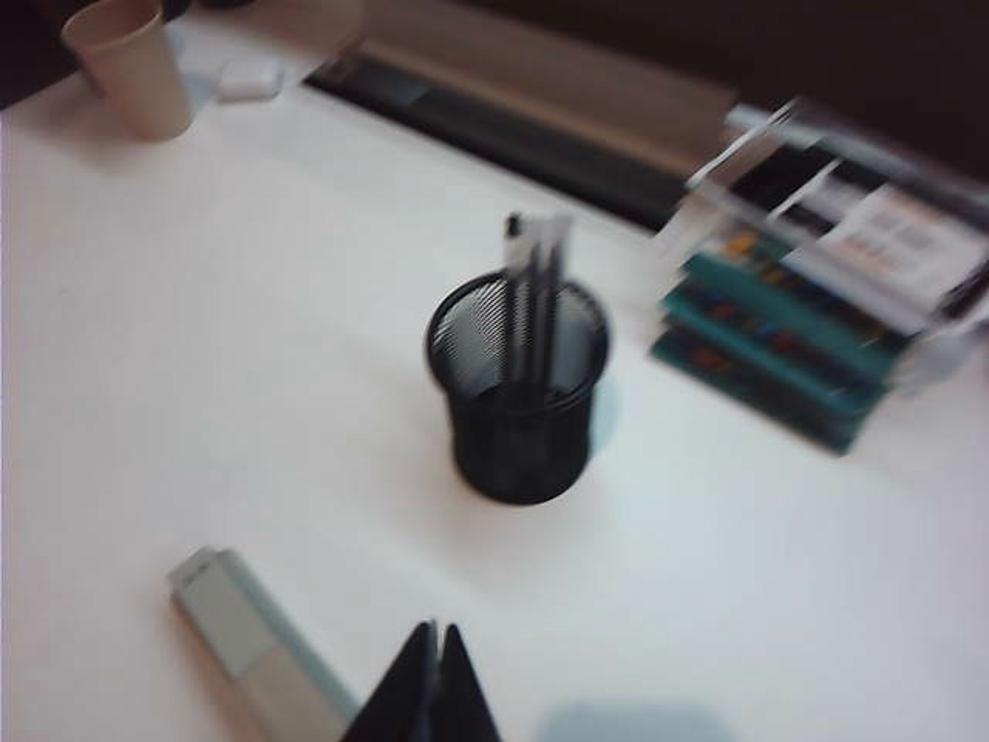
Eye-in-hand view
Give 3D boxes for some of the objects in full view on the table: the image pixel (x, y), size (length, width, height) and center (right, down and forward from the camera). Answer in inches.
- black mesh pen holder: [516, 439], [3.4, 3.2, 3.9], [0.5, 0.5, 14.9] in

